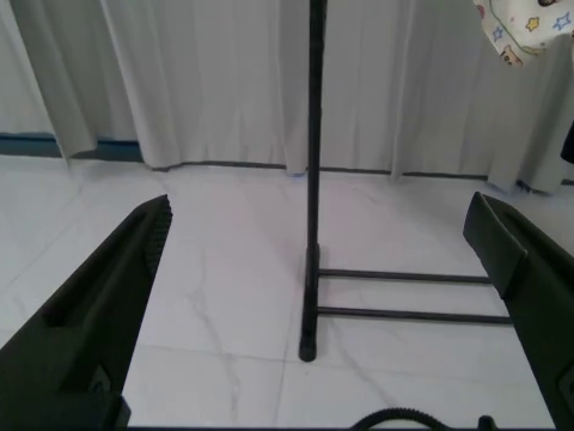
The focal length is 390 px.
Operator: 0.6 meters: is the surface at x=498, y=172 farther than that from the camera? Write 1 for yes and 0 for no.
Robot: 1
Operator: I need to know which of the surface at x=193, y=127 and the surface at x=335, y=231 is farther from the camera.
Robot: The surface at x=193, y=127 sits farther back.
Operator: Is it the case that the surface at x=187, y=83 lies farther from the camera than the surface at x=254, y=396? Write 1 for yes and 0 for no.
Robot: 1
